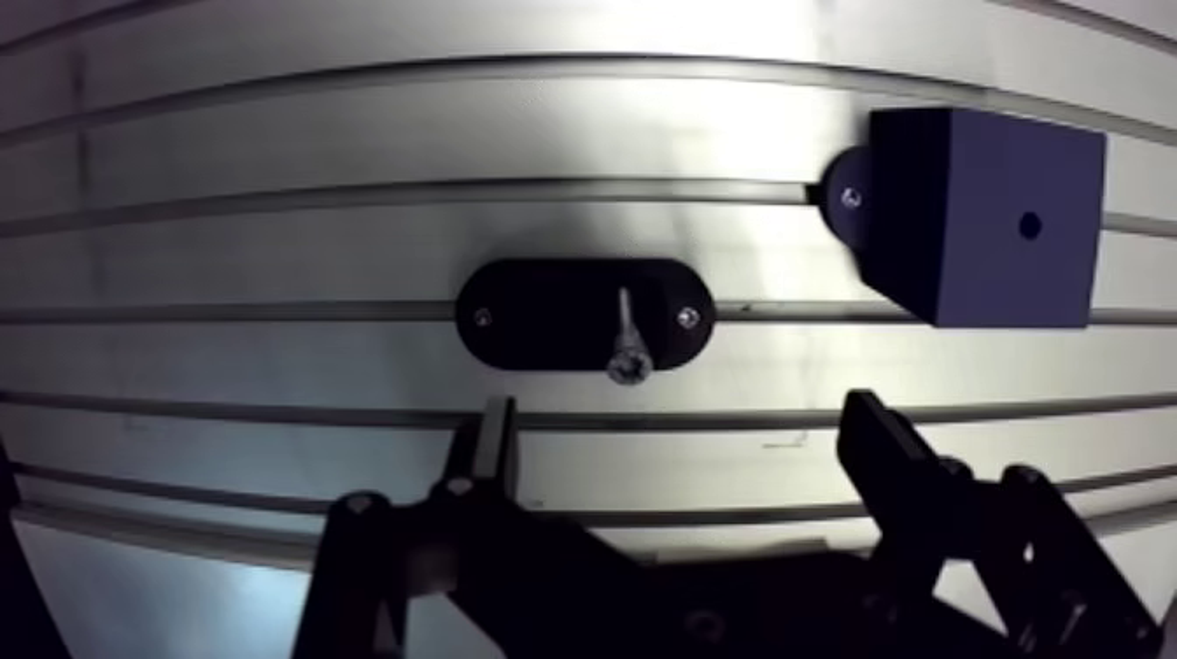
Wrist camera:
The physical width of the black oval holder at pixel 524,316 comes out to 4 cm.
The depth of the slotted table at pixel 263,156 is 26 cm.
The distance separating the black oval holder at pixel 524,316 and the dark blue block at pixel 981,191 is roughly 17 cm.
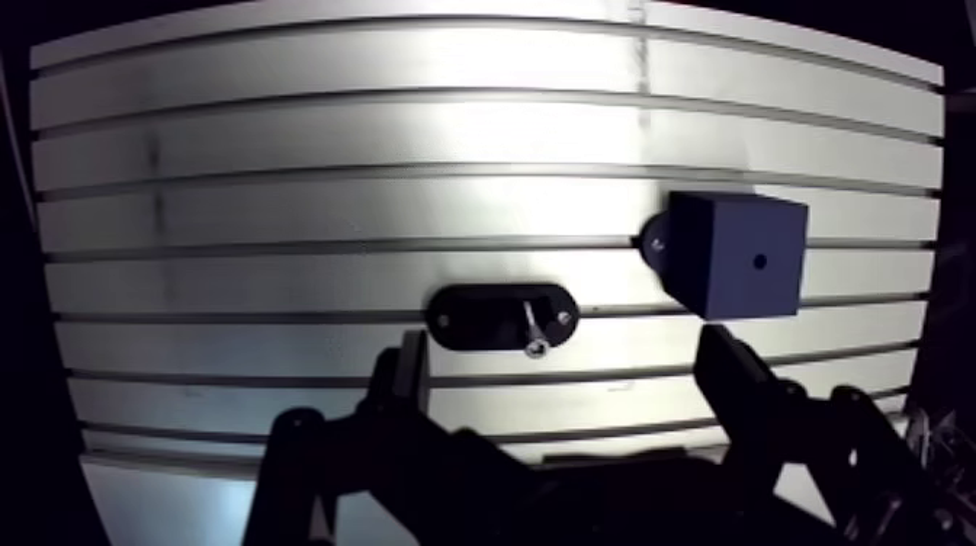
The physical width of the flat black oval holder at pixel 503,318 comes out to 4 cm.
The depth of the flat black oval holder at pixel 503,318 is 37 cm.
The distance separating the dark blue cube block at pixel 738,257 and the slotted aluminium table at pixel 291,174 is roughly 29 cm.
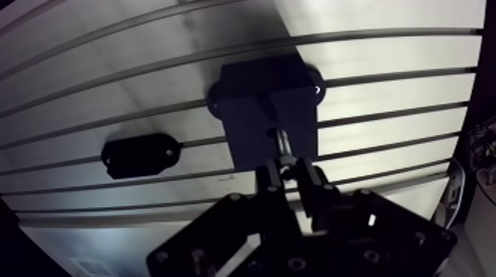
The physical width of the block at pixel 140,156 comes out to 5 cm.
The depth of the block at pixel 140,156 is 31 cm.
